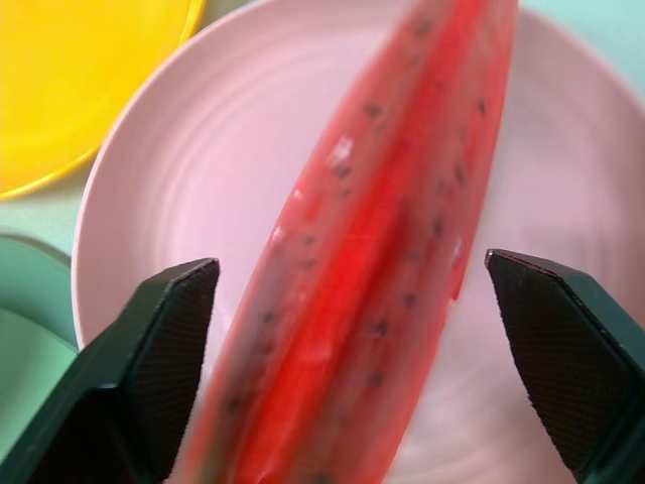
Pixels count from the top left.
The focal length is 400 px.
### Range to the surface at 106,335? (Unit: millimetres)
66 mm

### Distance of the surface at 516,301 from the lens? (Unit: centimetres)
9.0 cm

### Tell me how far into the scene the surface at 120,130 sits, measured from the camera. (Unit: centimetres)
15.5 cm

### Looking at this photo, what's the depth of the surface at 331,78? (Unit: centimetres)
16.7 cm

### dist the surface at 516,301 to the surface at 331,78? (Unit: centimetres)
11.9 cm

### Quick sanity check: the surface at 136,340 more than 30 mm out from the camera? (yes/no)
yes

